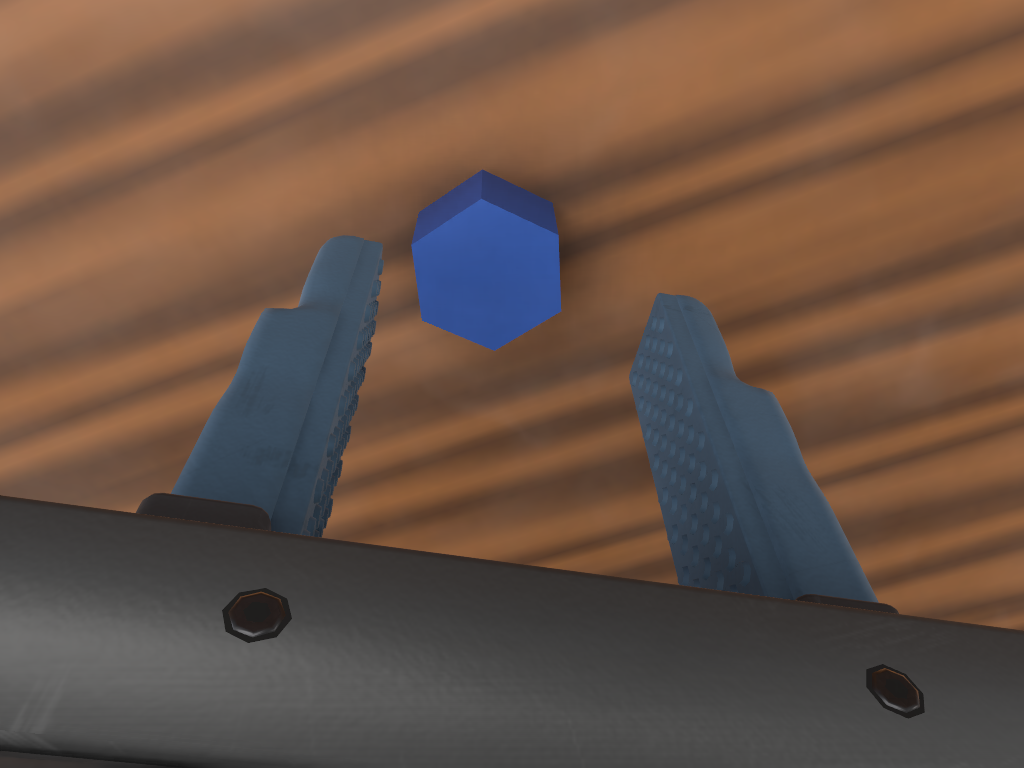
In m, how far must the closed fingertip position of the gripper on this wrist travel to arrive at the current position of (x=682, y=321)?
0.032

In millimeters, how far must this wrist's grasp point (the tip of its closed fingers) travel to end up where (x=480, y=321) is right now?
28

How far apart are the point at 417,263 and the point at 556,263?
0.030 m

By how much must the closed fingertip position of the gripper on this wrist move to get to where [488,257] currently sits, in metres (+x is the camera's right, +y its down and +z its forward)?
(-0.005, -0.014, 0.019)

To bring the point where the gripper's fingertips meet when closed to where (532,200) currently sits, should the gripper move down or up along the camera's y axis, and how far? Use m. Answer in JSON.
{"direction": "up", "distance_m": 0.028}

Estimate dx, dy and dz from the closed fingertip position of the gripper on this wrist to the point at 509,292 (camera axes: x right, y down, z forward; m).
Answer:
(-0.001, -0.007, 0.024)

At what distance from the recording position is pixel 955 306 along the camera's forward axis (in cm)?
20.2

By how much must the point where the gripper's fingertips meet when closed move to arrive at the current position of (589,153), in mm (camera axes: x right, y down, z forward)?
(17, -38, 28)

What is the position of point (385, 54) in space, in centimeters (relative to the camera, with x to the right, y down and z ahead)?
(-2.7, -6.9, 16.8)

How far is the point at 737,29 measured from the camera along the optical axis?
6.56 inches

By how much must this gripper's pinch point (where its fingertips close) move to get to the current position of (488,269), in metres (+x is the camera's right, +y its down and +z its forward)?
(-0.005, -0.011, 0.021)

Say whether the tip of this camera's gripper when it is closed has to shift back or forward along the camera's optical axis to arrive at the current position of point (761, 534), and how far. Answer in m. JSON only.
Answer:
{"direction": "back", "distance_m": 0.054}

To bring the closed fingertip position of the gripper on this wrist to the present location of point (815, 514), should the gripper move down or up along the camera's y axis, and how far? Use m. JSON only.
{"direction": "down", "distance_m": 0.030}

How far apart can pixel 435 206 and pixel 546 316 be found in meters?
0.036

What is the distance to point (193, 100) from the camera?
0.565ft

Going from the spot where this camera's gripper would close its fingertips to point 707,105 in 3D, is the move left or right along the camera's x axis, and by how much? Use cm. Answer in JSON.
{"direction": "right", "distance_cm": 4.3}

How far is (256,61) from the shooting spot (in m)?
0.168

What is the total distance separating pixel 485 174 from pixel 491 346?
39 millimetres

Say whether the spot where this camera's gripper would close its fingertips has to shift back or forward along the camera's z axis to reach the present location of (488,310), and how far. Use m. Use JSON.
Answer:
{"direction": "forward", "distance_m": 0.026}

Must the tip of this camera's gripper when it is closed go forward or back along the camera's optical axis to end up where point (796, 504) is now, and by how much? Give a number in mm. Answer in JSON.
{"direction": "back", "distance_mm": 49}
